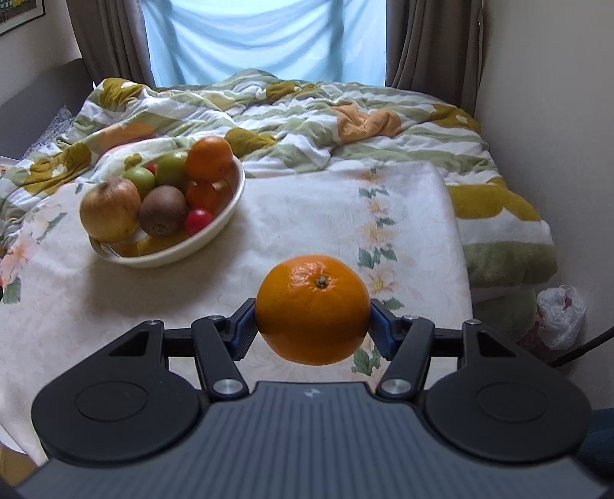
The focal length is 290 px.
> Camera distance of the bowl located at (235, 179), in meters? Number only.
0.301
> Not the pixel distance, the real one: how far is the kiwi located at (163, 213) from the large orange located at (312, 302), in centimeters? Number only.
21.1
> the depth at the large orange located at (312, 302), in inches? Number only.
4.2
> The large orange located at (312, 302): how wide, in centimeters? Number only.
4.8
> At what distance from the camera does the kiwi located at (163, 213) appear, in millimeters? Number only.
254
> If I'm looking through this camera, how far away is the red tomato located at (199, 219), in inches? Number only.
10.2
